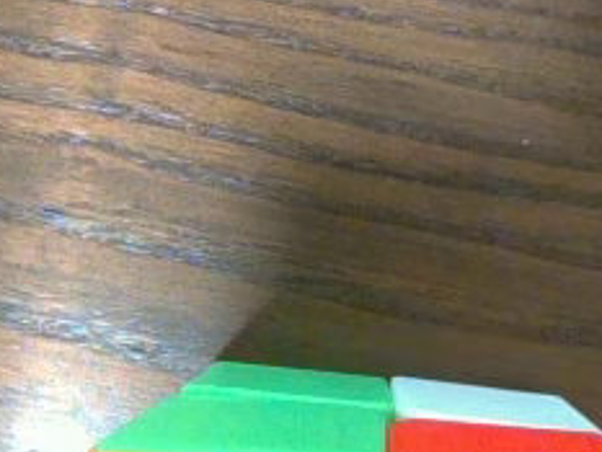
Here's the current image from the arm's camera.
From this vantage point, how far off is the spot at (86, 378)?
~118 millimetres
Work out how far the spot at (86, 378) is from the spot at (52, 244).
~19 millimetres
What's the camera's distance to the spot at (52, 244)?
~119 millimetres
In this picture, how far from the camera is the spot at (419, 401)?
~102 millimetres
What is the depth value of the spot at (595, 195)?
~116 millimetres
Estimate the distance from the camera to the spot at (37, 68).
~120 millimetres
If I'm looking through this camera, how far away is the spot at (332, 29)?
~119 millimetres
